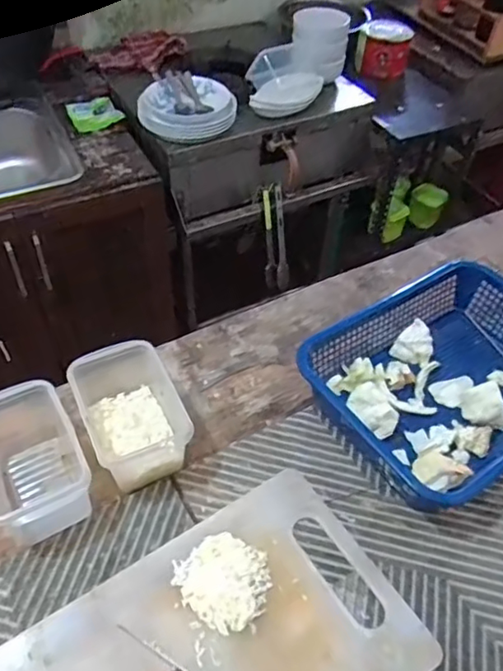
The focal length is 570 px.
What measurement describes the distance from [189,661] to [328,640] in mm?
135

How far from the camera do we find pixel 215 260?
61.37 inches

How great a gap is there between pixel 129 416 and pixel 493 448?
441 mm

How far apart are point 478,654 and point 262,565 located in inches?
8.92

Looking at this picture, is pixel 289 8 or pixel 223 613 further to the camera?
pixel 289 8

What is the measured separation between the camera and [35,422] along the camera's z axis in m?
0.78

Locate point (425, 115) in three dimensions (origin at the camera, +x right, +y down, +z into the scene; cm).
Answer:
(44.3, -55.9, 146.3)

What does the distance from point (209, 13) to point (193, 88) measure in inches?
20.94

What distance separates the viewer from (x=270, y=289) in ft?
4.96

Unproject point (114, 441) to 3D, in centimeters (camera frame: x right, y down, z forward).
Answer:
(-16.0, 12.3, 66.6)

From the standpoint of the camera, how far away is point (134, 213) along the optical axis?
126.2 cm

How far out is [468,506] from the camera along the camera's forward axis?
26.04 inches

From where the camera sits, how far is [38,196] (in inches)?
48.30

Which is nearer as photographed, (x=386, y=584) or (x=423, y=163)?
(x=386, y=584)

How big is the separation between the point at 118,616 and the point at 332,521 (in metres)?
0.24

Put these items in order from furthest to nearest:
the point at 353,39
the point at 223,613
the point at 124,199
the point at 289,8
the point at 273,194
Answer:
the point at 289,8, the point at 353,39, the point at 273,194, the point at 124,199, the point at 223,613

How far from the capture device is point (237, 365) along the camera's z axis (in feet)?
2.61

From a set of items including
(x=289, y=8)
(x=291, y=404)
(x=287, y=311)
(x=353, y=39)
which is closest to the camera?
(x=291, y=404)

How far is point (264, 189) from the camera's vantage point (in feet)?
4.61

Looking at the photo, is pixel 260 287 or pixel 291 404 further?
pixel 260 287

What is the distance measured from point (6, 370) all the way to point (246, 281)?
0.64 m

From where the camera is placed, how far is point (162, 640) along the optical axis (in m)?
0.56

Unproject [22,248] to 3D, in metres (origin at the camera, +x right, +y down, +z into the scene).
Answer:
(-0.487, -0.185, 1.222)
